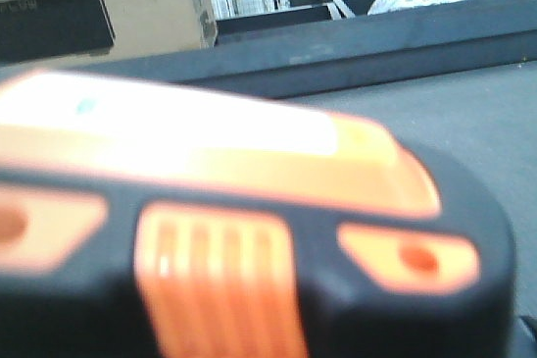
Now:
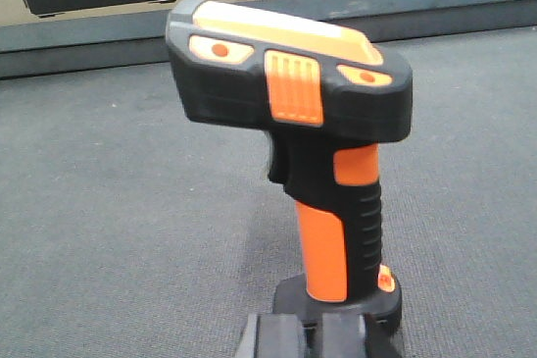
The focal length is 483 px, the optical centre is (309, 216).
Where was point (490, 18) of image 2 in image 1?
[471, 56]
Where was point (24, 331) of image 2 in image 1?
out of view
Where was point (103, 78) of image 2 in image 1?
hidden
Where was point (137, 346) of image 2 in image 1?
out of view
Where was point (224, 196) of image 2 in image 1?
hidden
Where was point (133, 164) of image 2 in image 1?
hidden
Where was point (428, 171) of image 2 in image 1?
hidden
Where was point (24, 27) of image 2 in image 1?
out of view
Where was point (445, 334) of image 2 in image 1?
out of view
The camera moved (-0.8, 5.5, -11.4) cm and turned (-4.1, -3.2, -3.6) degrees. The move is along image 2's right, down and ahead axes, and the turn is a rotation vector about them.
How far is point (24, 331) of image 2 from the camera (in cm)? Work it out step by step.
Same point in image 1: out of view, so can't triangulate
Estimated depth ≈ 30.9 cm
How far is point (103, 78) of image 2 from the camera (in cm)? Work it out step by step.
Same point in image 1: hidden, so can't triangulate
Estimated depth ≈ 73.1 cm
